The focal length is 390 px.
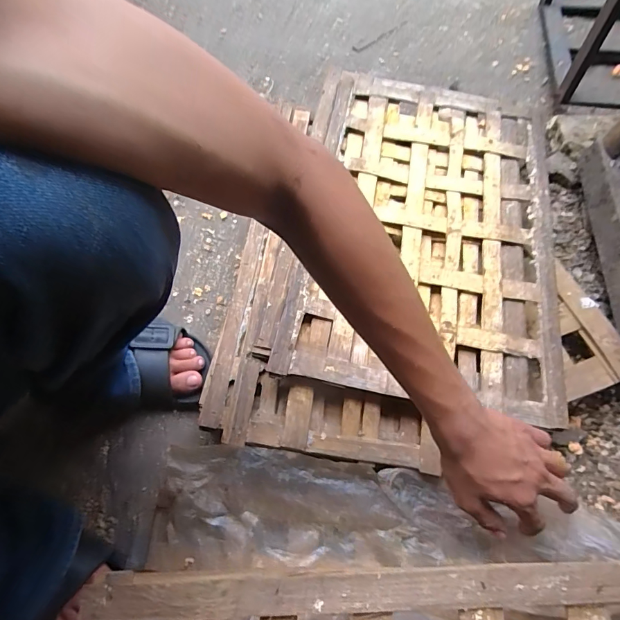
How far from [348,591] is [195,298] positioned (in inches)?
17.19

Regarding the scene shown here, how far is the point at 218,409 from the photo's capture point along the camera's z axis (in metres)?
0.47

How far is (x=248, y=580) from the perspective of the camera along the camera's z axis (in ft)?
0.98

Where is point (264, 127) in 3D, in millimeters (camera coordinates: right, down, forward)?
(-25, -101, 219)

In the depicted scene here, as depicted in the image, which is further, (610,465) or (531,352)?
(610,465)

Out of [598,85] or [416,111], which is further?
[598,85]

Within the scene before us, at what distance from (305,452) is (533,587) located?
9.16 inches

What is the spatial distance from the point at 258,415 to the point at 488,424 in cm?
25.6

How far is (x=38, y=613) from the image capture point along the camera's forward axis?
0.43 meters

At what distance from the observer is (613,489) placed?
0.51 meters

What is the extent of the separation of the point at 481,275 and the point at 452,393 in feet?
0.88

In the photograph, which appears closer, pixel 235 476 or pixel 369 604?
pixel 369 604

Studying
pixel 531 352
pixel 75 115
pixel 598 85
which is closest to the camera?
pixel 75 115

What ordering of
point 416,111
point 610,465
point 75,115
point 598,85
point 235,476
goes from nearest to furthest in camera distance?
point 75,115
point 235,476
point 610,465
point 416,111
point 598,85

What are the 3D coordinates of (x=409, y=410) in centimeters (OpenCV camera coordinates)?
(13.0, 13.2, 51.4)

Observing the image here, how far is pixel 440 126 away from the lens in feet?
2.13

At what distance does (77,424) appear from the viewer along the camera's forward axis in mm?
475

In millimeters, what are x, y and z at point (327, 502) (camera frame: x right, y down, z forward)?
(19, 213, 435)

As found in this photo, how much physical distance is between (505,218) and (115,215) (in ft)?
1.80

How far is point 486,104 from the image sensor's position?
0.66m

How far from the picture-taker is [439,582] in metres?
0.29

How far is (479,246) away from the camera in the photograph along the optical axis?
1.811ft

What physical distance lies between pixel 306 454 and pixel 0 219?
0.37m
